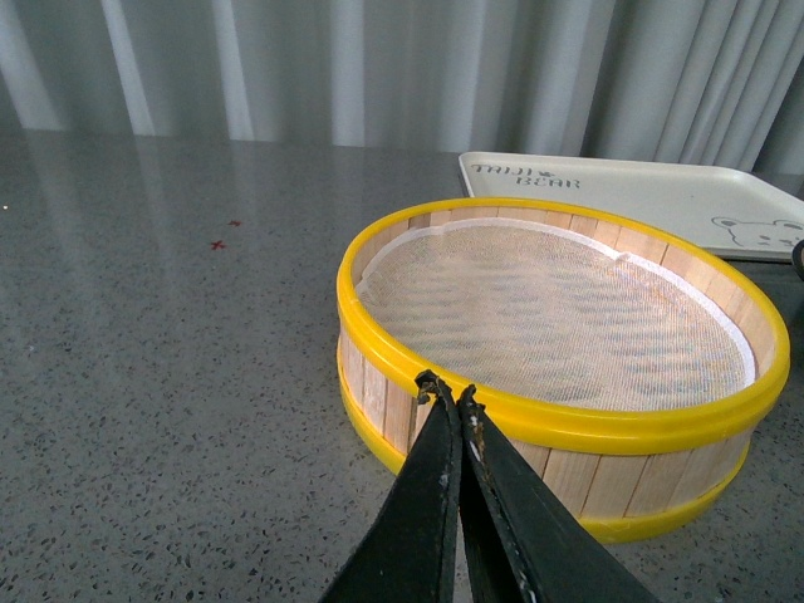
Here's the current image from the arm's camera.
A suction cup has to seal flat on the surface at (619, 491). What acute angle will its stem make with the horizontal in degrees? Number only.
1
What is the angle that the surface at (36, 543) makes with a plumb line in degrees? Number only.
90
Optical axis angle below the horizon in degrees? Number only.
31
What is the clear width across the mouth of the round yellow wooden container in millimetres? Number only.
209
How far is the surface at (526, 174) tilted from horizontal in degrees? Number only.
3
